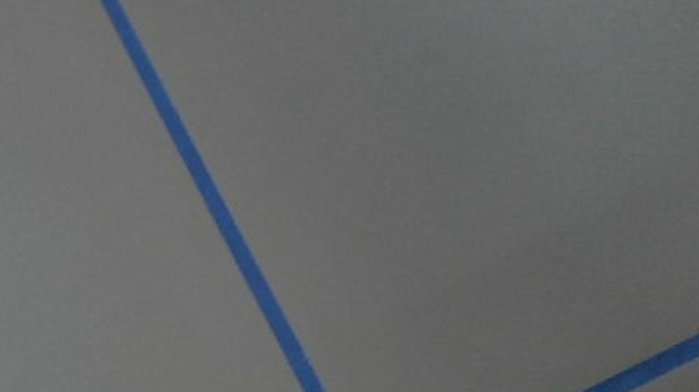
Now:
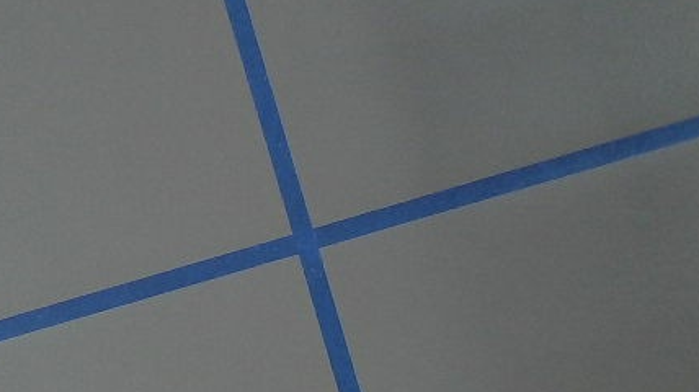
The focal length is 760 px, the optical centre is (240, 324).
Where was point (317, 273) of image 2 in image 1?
out of view
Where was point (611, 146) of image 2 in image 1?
[651, 362]
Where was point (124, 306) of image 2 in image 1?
out of view
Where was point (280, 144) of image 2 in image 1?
out of view
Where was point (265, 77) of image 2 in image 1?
[306, 357]
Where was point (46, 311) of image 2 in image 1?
out of view
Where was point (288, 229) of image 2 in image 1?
out of view
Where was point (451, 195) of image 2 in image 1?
out of view
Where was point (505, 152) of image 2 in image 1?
[548, 387]
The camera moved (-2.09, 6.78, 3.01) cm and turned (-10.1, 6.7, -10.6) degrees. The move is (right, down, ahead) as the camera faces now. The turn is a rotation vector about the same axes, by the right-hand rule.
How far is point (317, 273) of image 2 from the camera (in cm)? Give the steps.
Match in image 1: out of view, so can't triangulate
Depth: about 35.8 cm
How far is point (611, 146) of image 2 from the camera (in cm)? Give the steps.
Match in image 1: (651, 362)
Lens distortion: small
Without the rotation = (651, 362) rotated by (10.1, -6.7, 10.6) degrees = (541, 293)
Shift in y = 293 - 146 = 147 px
Pixels from centre = 293 - 324 = -31 px
Depth = (focal length * move down - pixels from centre * move ahead) / shift = (760 * 6.78 - (-31) * 3.01) / 147 = (5152.8 - (-93.31)) / 147 = 5246.11 / 147 = 35.7 cm
